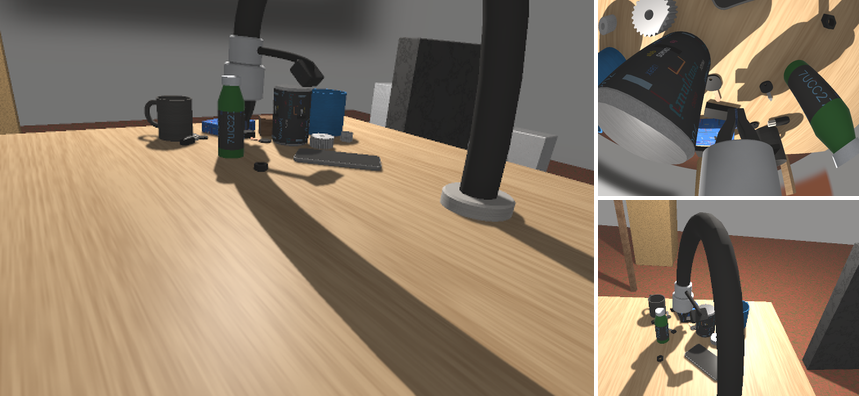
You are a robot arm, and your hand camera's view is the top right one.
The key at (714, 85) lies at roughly 6.1 in from the camera.
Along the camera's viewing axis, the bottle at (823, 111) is 3.0 in out.
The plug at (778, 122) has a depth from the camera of 8.0 in.
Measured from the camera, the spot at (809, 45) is 4.6 in away.
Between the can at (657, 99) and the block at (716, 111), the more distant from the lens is the block.
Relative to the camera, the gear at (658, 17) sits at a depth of 3.0 in.
